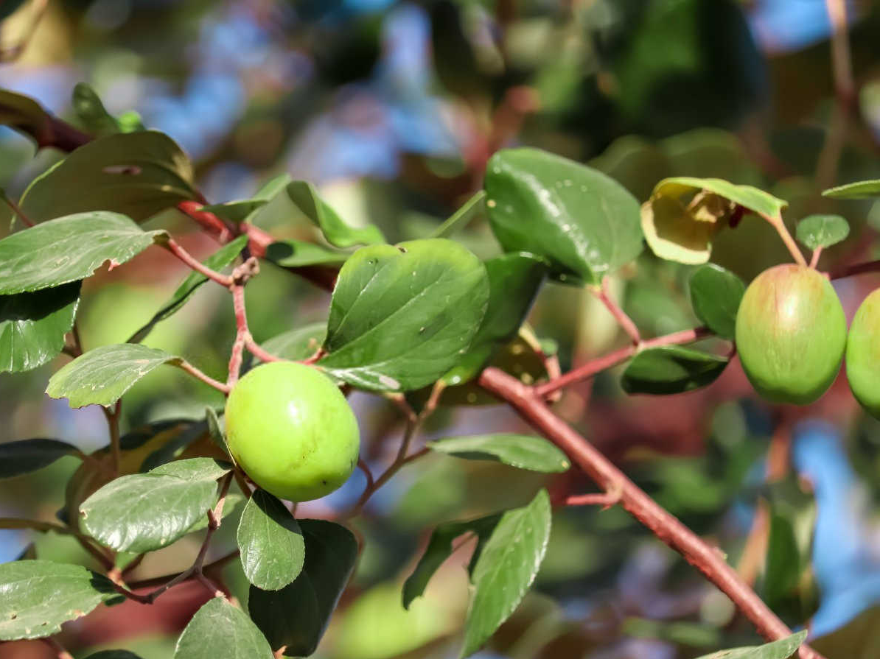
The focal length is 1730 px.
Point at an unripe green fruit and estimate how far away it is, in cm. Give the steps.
Position in the image: (791, 333)
Edge pixels: (789, 264), (791, 403)
Size in the image = √((791 − 789)² + (403 − 264)²) = 139 px
True size ≈ 2.8 cm
Distance from the camera = focal length × true size ÷ size in the image = 1730 × 2.8 ÷ 139 = 34.8 cm
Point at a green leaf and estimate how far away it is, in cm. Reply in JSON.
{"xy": [56, 252], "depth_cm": 34.5}
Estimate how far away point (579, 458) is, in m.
0.40
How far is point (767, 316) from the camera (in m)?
0.35
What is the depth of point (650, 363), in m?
0.40
